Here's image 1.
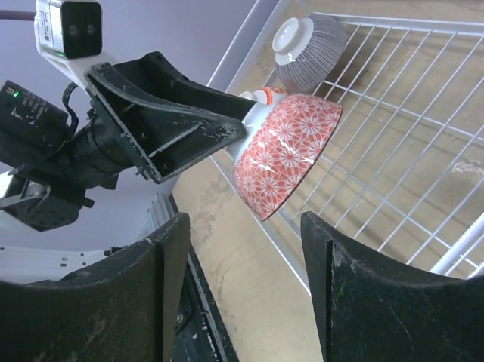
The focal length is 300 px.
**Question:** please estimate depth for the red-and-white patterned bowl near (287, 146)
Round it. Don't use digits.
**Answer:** eight inches

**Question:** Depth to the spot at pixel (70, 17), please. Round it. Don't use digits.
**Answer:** nine inches

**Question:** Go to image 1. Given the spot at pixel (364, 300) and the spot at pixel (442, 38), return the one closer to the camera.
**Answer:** the spot at pixel (364, 300)

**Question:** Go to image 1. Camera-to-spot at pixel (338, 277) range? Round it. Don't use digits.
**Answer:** three inches

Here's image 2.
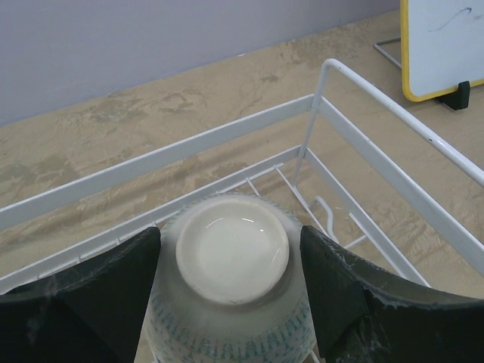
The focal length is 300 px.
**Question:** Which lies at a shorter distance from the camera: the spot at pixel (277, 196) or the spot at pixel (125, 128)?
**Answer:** the spot at pixel (277, 196)

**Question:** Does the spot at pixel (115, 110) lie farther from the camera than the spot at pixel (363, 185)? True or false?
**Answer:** true

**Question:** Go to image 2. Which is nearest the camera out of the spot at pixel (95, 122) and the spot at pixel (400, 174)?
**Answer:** the spot at pixel (400, 174)

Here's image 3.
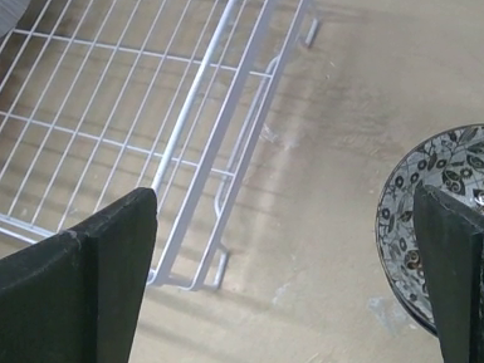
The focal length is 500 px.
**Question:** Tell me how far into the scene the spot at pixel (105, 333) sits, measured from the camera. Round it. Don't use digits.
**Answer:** five inches

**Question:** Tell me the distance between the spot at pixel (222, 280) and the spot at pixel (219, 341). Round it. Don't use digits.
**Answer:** two inches

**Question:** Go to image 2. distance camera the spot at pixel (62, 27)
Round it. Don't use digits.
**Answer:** twelve inches

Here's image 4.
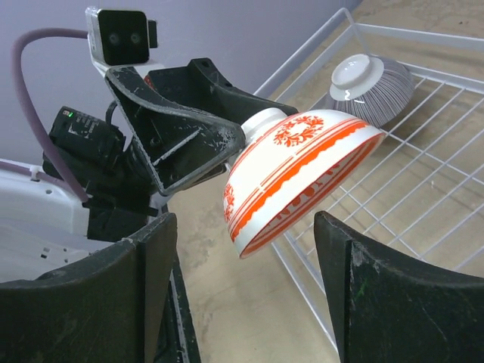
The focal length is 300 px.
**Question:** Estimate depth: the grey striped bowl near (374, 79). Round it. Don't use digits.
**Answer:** fourteen inches

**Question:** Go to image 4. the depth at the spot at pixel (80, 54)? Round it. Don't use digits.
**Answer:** twenty-one inches

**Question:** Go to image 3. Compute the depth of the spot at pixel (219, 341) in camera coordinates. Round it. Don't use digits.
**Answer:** fifteen inches

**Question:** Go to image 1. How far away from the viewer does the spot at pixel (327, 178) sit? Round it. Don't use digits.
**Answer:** sixteen inches

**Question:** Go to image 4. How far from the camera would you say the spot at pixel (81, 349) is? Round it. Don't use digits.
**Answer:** three inches

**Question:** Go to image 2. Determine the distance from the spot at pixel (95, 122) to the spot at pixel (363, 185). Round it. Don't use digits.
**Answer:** twelve inches

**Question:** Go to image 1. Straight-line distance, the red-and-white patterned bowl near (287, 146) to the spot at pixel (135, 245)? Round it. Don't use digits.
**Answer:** five inches

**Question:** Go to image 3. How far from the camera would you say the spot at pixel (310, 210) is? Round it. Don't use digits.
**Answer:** fifteen inches

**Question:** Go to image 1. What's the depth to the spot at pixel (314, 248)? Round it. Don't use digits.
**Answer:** five inches

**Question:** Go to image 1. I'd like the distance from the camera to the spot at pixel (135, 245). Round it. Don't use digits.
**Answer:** four inches

